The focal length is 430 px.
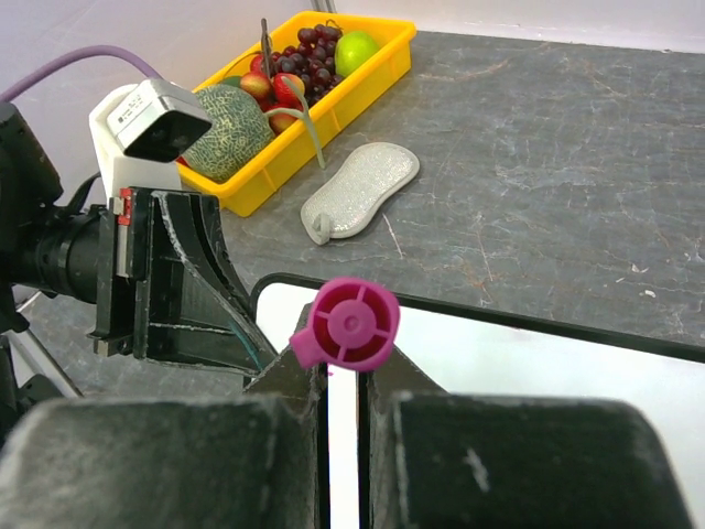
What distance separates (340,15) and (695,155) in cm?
51.2

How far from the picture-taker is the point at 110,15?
1.877ft

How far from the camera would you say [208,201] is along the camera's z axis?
0.267 m

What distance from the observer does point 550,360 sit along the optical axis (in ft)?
0.626

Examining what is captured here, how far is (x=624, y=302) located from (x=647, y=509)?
367mm

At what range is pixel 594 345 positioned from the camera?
0.604 feet

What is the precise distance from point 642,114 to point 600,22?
186mm

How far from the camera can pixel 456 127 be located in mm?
531

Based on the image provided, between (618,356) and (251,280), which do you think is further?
(251,280)

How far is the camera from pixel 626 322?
13.15 inches

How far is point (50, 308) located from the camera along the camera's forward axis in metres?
0.527

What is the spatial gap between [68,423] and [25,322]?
310mm

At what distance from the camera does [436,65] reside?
2.058ft

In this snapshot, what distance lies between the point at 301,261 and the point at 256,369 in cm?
22.8

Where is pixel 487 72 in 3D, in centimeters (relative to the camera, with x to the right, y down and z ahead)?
(18.7, -26.3, 58.5)

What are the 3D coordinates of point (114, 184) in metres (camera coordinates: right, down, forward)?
(-0.128, -0.044, 0.232)

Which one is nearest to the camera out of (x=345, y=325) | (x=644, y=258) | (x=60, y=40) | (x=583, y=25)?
(x=345, y=325)

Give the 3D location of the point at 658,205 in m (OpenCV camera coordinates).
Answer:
(0.281, -0.054, 0.390)

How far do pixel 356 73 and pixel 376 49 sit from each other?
8.8cm

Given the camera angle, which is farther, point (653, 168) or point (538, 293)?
point (653, 168)

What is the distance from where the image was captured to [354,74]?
54.7cm

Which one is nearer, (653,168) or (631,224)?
(631,224)

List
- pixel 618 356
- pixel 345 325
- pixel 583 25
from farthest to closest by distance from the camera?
1. pixel 583 25
2. pixel 618 356
3. pixel 345 325
